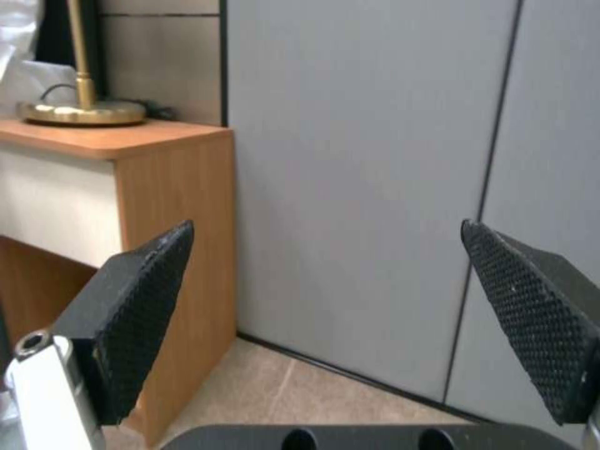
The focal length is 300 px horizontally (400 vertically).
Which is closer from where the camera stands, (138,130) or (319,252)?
(138,130)

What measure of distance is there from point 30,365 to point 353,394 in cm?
74.6

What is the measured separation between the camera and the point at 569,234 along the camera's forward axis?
53.7 centimetres

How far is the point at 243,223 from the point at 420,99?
1.486 feet

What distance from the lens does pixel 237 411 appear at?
26.36 inches

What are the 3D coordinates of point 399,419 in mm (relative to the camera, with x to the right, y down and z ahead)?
(228, 338, 701)

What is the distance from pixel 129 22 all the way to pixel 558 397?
3.070ft

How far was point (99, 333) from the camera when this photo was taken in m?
0.070

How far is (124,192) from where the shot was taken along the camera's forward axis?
46.4 centimetres

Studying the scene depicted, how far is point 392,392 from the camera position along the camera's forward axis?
2.411 feet

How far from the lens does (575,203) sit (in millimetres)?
524

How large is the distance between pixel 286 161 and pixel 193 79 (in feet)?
0.903

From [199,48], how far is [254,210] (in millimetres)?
309

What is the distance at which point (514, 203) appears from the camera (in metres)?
0.555

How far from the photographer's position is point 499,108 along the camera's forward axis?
0.530m

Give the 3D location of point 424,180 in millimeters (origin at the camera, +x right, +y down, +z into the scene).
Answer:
(243, -64, 599)

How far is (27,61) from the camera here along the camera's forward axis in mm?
659

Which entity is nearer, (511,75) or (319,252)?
(511,75)

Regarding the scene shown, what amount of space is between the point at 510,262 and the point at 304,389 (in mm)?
700

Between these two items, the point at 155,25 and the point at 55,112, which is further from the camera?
the point at 155,25

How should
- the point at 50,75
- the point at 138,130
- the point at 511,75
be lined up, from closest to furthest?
the point at 511,75
the point at 138,130
the point at 50,75

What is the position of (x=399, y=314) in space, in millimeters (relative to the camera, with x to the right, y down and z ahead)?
(220, 150, 678)

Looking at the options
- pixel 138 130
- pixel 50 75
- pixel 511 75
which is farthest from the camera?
pixel 50 75
